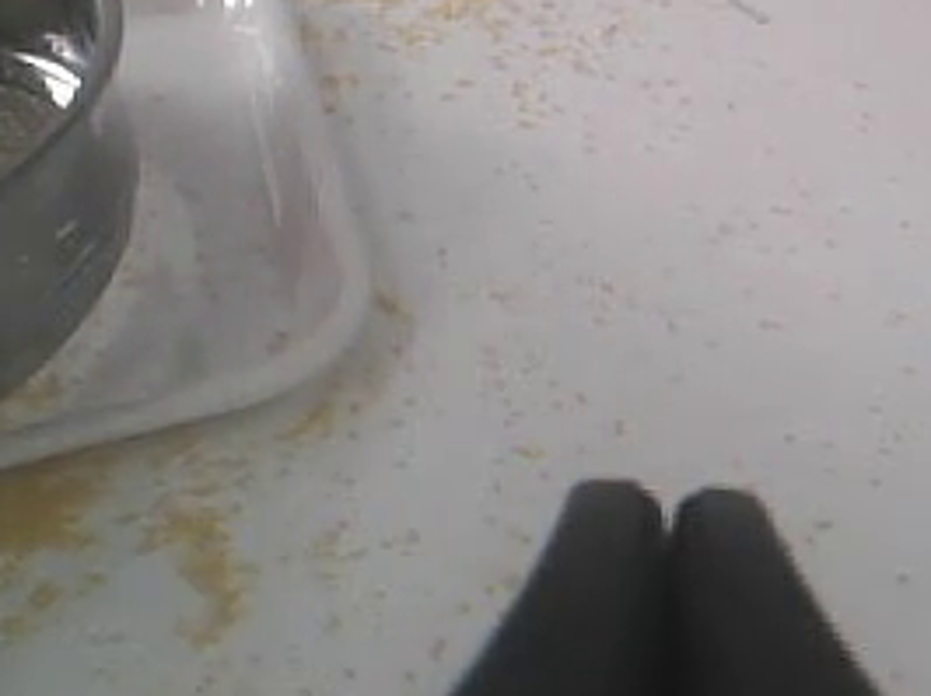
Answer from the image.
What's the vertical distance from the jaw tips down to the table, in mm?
I'd estimate 161 mm.
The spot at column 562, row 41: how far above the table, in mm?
It's 0 mm up.
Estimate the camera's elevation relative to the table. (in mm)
The camera is at 257 mm.
